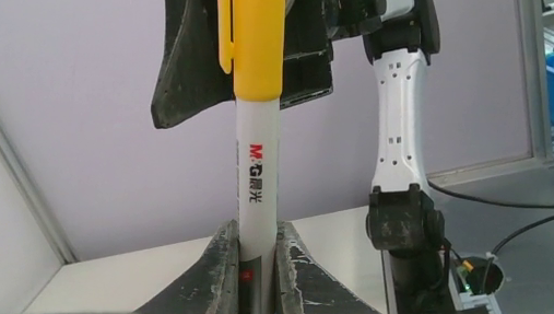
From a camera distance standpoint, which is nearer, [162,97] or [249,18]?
[249,18]

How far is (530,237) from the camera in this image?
662mm

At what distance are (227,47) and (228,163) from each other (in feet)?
2.788

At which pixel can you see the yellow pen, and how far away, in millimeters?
(257, 164), 110 millimeters

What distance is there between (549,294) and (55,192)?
37.44 inches

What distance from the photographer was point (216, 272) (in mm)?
98

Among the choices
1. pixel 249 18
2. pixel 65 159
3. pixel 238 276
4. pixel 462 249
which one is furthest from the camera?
pixel 65 159

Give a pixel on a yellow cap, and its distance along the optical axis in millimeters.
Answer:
(255, 0), 94 millimeters

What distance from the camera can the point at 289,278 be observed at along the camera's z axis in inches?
3.79

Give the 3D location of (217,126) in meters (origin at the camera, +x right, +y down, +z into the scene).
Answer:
(-0.116, -0.059, 0.920)

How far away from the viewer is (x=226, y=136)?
36.46 inches

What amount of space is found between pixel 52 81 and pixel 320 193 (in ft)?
1.897

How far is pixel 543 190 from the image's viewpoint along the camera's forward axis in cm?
75.2

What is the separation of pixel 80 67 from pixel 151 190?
0.286 meters

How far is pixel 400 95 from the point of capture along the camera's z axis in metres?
0.588

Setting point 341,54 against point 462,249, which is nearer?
point 462,249

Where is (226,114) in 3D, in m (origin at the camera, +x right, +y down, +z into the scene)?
(-0.098, -0.081, 0.907)

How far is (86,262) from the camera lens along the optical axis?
1.025 metres

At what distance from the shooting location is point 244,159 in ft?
0.361
